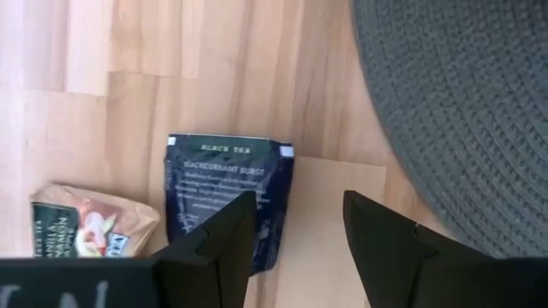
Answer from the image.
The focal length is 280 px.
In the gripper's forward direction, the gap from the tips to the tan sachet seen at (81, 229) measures 20 millimeters.
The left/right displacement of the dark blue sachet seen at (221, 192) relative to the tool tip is 33 millimeters to the left.
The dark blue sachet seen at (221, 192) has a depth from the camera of 117 millimeters.
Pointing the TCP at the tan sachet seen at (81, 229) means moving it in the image down.
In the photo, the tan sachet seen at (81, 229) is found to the left of the gripper.
